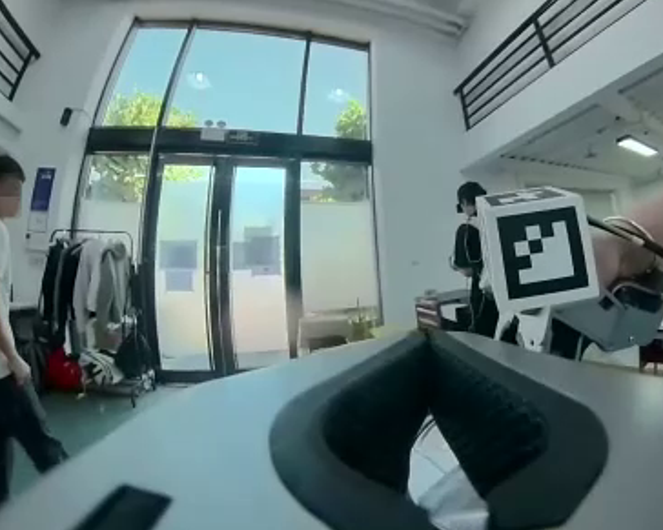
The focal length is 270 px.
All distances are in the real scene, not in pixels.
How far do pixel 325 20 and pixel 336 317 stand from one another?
4170 millimetres

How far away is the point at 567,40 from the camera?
1.48 m

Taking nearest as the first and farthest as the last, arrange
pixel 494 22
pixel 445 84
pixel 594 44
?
pixel 594 44 < pixel 494 22 < pixel 445 84

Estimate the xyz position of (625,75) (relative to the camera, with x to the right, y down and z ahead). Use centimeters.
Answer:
(237.2, -152.9, 103.8)

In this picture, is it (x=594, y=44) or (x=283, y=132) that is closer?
(x=594, y=44)

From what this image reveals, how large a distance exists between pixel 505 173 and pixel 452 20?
2.77 metres

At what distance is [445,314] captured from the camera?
2389 millimetres

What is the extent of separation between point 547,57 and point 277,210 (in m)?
3.73

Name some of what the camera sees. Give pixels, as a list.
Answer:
- empty hollow (434, 421)

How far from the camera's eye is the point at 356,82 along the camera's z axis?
361.8cm

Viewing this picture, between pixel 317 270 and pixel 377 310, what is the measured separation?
0.93 meters

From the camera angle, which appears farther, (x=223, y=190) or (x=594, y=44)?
(x=223, y=190)

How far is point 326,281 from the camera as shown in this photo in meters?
3.60

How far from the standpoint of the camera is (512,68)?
229.4cm

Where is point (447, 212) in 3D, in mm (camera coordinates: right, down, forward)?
(1577, -707, 3522)

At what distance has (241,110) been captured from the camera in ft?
11.37

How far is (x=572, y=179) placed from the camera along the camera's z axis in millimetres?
3559

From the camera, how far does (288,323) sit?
355.4 cm
